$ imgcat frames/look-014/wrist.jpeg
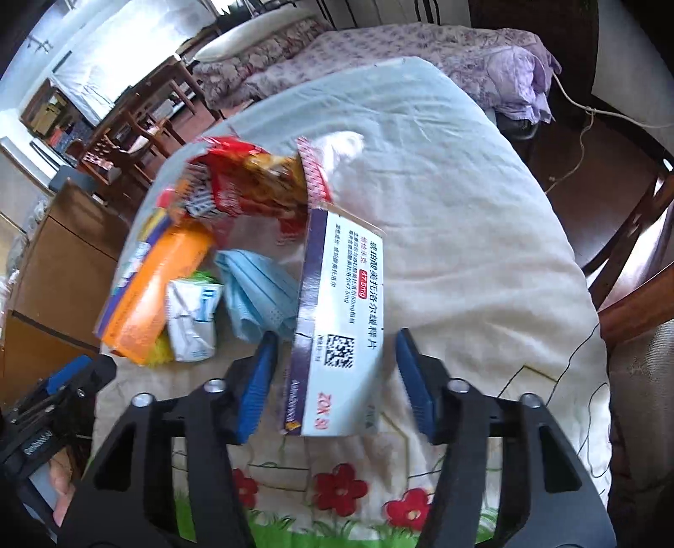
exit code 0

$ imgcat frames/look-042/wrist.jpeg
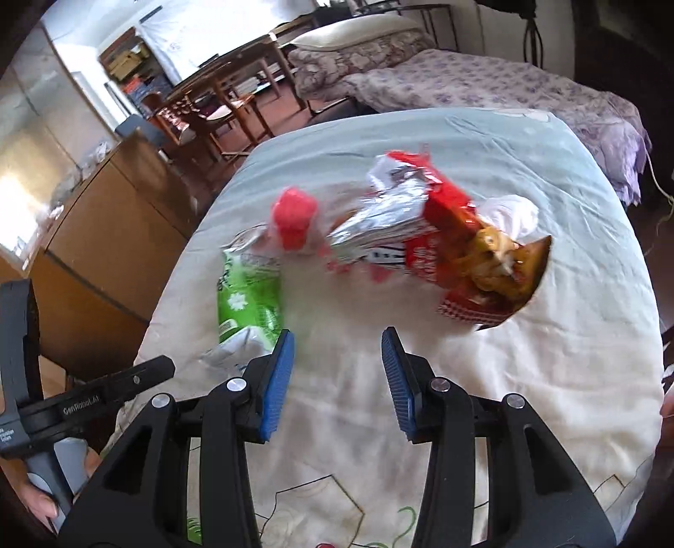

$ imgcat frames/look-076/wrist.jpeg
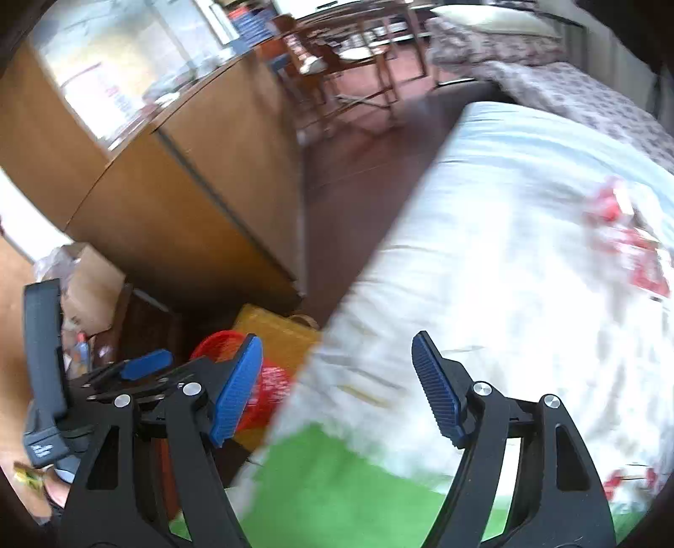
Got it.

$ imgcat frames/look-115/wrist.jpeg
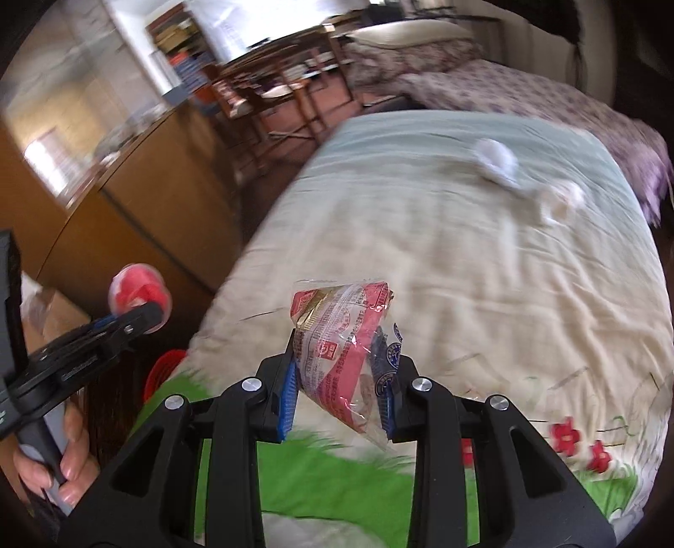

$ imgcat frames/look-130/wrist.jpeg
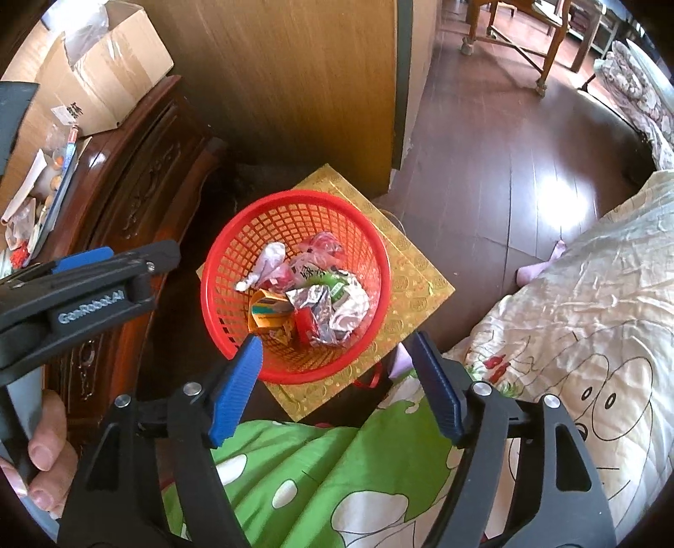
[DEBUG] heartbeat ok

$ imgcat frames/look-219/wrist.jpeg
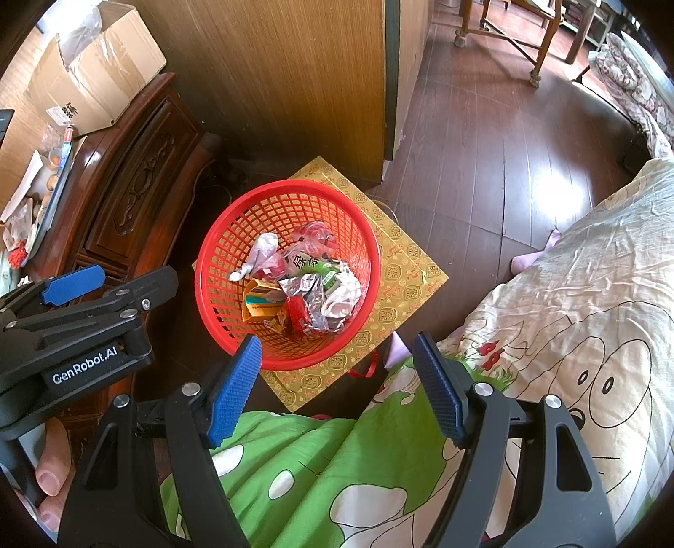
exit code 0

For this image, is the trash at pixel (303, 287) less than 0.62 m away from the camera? yes
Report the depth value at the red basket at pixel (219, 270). 0.314 m
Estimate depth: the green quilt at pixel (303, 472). 0.197 m
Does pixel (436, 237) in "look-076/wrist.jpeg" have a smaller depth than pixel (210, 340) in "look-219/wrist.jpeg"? yes
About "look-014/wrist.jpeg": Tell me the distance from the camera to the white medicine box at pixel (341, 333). 0.103 m
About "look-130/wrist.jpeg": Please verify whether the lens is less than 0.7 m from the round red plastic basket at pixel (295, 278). yes
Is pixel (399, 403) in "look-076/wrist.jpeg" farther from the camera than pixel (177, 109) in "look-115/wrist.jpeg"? no
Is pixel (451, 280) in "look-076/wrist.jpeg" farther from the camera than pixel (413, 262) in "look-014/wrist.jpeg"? yes
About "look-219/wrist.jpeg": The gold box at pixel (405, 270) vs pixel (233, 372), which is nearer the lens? pixel (233, 372)
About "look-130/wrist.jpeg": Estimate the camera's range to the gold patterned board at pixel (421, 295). 0.420 m
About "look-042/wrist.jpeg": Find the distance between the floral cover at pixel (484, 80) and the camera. 0.696 m
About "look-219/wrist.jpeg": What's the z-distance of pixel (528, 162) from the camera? 0.625 m
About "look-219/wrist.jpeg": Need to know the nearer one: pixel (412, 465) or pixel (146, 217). pixel (412, 465)
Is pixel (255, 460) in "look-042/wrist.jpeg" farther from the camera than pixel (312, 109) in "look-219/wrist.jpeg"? no
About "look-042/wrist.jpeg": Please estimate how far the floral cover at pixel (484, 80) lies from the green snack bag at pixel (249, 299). 1.138 m
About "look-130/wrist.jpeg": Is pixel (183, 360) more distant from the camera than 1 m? no
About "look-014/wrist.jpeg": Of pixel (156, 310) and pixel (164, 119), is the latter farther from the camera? yes
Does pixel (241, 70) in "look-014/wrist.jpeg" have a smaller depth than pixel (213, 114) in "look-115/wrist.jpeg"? yes
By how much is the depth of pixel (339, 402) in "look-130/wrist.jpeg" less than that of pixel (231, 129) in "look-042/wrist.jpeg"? 1.711 m
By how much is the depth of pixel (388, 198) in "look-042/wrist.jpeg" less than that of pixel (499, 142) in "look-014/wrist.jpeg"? 0.052 m
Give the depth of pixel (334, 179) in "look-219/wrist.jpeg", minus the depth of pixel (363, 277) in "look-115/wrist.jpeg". 0.281 m
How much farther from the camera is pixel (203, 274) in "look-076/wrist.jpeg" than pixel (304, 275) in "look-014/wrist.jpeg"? 0.599 m
